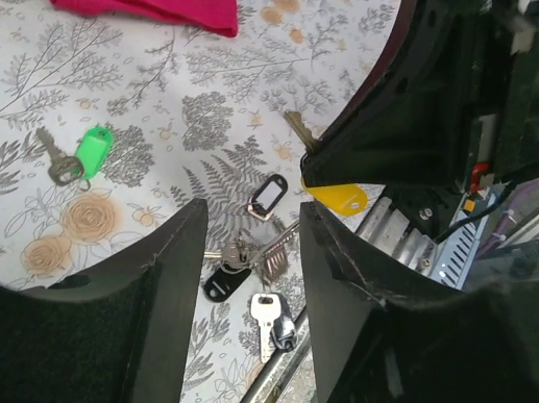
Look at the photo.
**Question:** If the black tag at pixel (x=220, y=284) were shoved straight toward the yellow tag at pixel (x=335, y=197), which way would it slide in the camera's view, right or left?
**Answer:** right

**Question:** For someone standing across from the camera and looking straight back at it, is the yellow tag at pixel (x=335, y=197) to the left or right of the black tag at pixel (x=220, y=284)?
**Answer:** left

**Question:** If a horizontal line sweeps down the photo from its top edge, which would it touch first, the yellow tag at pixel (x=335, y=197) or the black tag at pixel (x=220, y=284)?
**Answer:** the yellow tag

